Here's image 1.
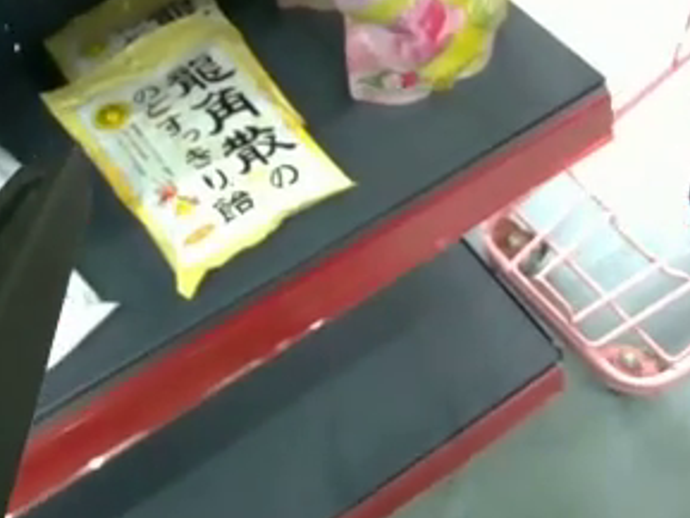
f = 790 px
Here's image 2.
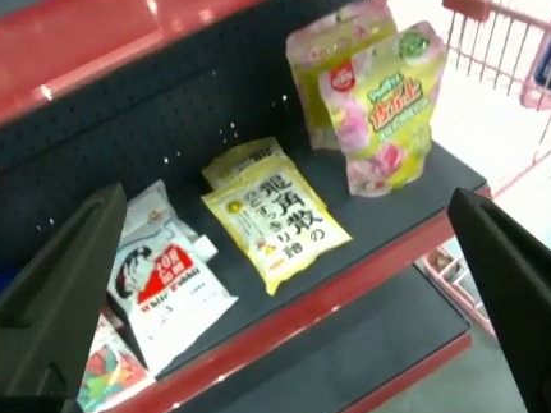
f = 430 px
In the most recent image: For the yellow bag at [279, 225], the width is 5.3 inches.
